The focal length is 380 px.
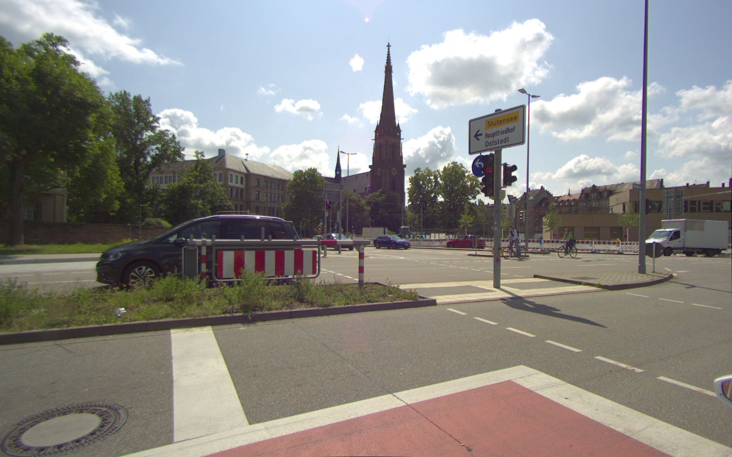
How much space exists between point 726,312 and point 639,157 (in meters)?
8.54

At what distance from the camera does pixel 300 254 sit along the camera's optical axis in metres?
7.94

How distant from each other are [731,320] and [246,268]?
902 centimetres

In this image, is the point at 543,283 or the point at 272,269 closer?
the point at 272,269

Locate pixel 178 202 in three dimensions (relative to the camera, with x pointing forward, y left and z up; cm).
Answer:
(5797, 2931, 422)

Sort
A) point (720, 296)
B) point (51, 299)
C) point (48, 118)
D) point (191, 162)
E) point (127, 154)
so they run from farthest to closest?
point (191, 162) → point (127, 154) → point (48, 118) → point (720, 296) → point (51, 299)

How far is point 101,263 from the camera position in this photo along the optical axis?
1372cm

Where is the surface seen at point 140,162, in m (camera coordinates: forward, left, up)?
(60.58, 36.79, 10.60)

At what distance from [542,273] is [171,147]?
61.7m

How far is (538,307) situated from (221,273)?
6121 millimetres

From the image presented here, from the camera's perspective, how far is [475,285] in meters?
9.70

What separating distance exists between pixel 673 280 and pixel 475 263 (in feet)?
21.5

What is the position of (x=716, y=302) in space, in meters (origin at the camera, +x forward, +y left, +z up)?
(8.38, -7.77, -1.53)

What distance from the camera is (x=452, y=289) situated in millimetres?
9034

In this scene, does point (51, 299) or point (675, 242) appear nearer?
point (51, 299)

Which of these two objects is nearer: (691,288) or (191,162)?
(691,288)

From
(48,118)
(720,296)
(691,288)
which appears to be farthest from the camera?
(48,118)

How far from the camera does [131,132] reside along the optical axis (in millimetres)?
55953

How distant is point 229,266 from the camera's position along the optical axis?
7255 mm

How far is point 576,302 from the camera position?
7.98 meters

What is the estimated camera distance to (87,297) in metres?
6.13

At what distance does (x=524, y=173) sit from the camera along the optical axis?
30.1 meters

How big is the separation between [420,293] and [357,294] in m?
1.34
